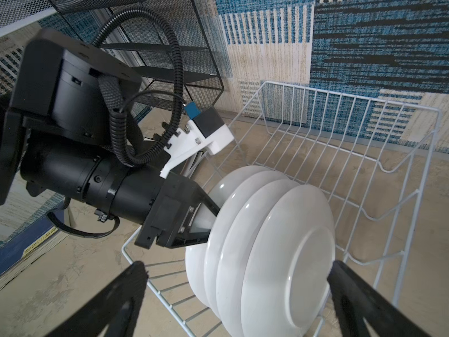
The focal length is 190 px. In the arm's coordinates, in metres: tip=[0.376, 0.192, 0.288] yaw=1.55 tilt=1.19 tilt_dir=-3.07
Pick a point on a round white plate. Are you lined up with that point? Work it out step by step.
Round white plate: pixel (262, 178)
Spot straight below the gripper: (263, 305)
Error right in the image: about 0.013 m
Error up in the image: about 0.115 m
Image right, in the arm's axes = (cos(yaw), sin(yaw)) = (cos(1.55), sin(1.55)) = (0.021, 1.000)
Image up, in the arm's axes = (-sin(yaw), cos(yaw)) = (-1.000, 0.021)
Move = error right * image right + error up * image up = 0.013 * (0.021, 1.000) + 0.115 * (-1.000, 0.021) = (-0.115, 0.015) m
Target = tip + move = (0.376, 0.192) + (-0.115, 0.015) = (0.261, 0.207) m
Length of the move = sqrt((-0.115)^2 + 0.015^2) = 0.116 m
Lined up (within 0.02 m)? 0.116 >= 0.02, so no
